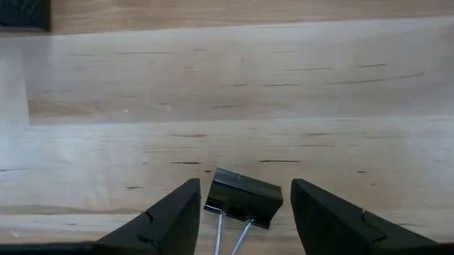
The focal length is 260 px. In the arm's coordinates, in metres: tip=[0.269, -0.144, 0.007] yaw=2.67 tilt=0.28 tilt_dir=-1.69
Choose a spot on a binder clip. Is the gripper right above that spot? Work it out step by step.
Binder clip: pixel (244, 199)
Where the gripper would land: (249, 180)
Error right in the picture: about -0.002 m
Error up in the picture: about -0.008 m
Picture right, in the arm's axes = (cos(yaw), sin(yaw)) = (cos(2.67), sin(2.67)) = (-0.891, 0.454)
Picture up, in the arm's axes = (-sin(yaw), cos(yaw)) = (-0.454, -0.891)
Move = error right * picture right + error up * picture up = -0.002 * (-0.891, 0.454) + (-0.008) * (-0.454, -0.891) = (0.005, 0.006) m
New position = tip + move = (0.269, -0.144) + (0.005, 0.006) = (0.274, -0.138) m
Length of the move = sqrt(0.005^2 + 0.006^2) = 0.008 m
Lined up (within 0.02 m)? 0.008 < 0.02, so yes
